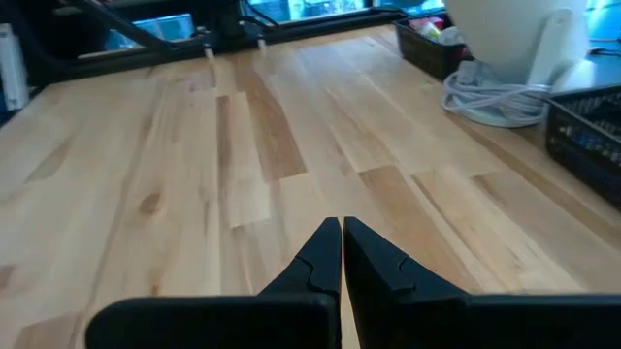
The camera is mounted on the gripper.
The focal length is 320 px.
does the camera sit more than 0.095 m from the spot at pixel (427, 242)
yep

I want to know how far the spot at pixel (270, 248) is from the spot at pixel (334, 91).
around 0.276 m

Looking at this photo, is the spot at pixel (126, 207) or the spot at pixel (197, 56) farther from where the picture was taken?
the spot at pixel (197, 56)

From the camera's point of view, is the spot at pixel (477, 222) more than 0.45 m away?
nope

How far away from the viewer does the spot at pixel (270, 248) sit?
around 0.242 m

Let me check the distance from the spot at pixel (126, 207) to the spot at pixel (197, 56).
around 0.439 m

